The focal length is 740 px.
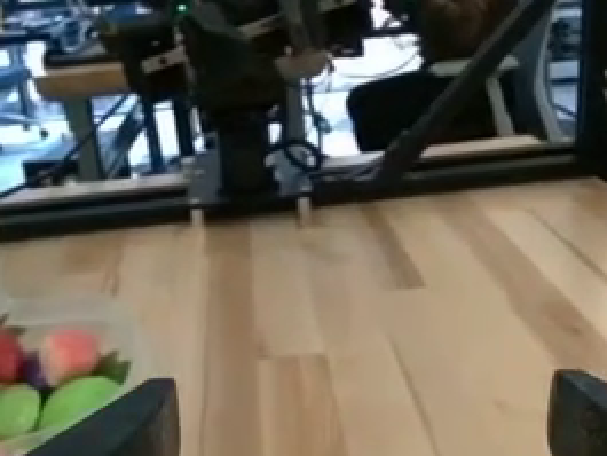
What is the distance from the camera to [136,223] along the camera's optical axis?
0.77 meters

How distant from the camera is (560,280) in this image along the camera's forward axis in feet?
1.83

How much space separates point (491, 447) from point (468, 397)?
0.05 meters

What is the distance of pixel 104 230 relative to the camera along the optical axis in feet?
2.51

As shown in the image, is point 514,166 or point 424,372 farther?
point 514,166

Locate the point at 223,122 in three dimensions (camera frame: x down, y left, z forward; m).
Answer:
(-0.102, 0.079, 0.735)

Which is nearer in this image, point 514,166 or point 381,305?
point 381,305

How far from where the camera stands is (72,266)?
0.67 meters

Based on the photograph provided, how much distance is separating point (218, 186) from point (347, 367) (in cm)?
36.7

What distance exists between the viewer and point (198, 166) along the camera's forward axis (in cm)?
85.4

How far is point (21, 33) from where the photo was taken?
421.1 centimetres

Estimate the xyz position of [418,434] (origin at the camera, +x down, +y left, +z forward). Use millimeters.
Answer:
(111, -61, 393)

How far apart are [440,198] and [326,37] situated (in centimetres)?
24.9

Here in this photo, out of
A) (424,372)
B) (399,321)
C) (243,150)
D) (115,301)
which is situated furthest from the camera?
(243,150)

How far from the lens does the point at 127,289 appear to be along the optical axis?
0.60 m

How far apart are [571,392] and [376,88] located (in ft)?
8.07

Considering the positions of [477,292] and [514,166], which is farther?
[514,166]

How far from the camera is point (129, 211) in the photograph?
76.4cm

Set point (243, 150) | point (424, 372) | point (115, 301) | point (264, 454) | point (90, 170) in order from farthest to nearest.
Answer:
point (90, 170)
point (243, 150)
point (115, 301)
point (424, 372)
point (264, 454)

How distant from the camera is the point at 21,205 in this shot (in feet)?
2.65

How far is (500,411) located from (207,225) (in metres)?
0.40

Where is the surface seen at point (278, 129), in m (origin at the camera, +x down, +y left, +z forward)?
(-0.103, 0.027, 0.790)
